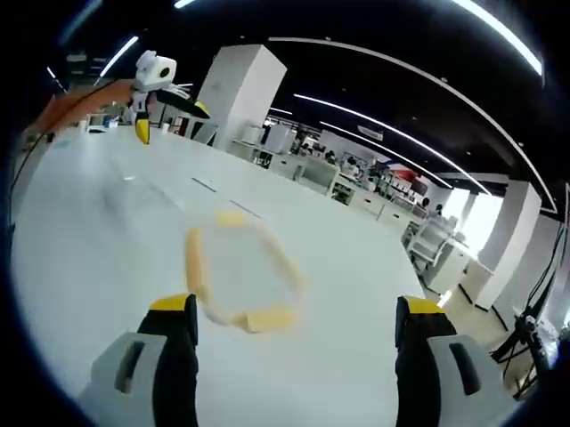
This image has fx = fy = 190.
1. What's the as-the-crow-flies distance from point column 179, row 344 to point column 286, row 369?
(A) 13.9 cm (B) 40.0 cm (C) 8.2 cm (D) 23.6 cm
(A)
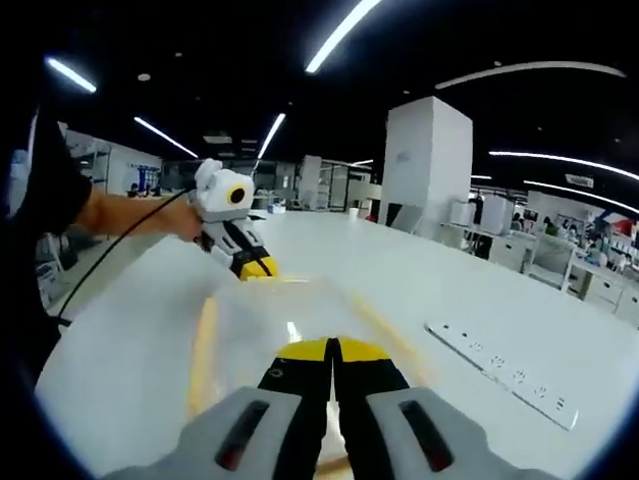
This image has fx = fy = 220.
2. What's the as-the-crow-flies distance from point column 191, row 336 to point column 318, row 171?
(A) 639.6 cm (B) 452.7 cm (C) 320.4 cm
(A)
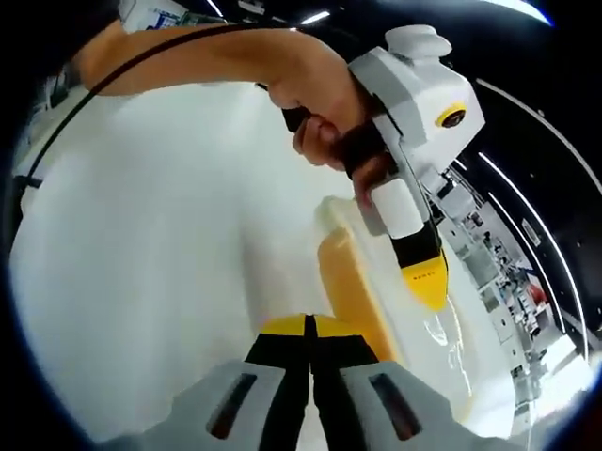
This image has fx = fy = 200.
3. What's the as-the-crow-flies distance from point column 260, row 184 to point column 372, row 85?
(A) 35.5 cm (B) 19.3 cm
(B)
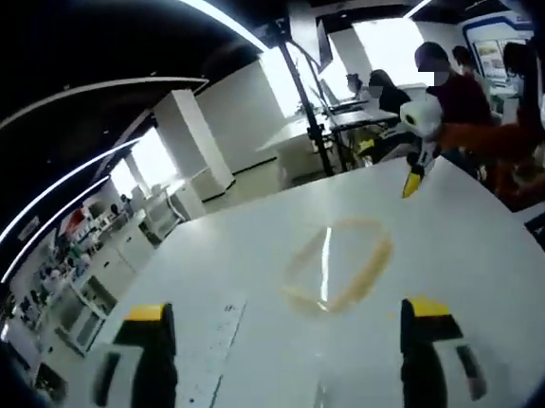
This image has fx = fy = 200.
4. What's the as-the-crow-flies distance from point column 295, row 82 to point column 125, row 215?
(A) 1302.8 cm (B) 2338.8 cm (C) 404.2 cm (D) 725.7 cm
(C)
